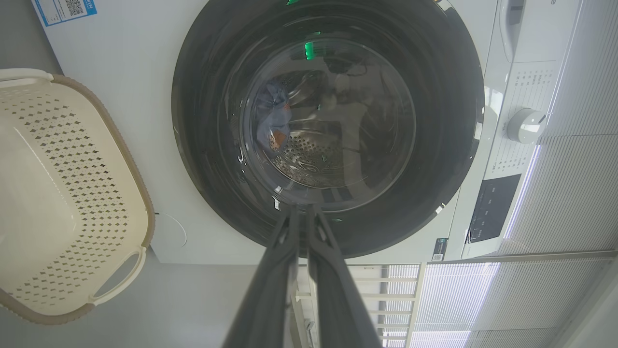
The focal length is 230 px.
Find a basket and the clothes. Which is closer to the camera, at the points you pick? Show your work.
Basket: at (63, 194), depth ≈ 36.7 cm
Clothes: at (273, 121), depth ≈ 42.8 cm
Comparison: 36.7 < 42.8
Closer: basket
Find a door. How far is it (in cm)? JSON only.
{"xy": [203, 121], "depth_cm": 34.6}
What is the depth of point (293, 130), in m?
0.436
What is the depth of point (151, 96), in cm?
36.5
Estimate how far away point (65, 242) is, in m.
0.362
